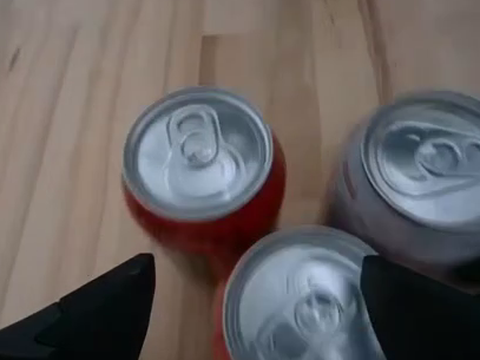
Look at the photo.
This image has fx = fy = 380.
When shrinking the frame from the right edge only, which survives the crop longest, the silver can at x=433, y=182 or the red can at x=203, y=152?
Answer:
the red can
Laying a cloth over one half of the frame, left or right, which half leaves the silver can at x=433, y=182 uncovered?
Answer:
left
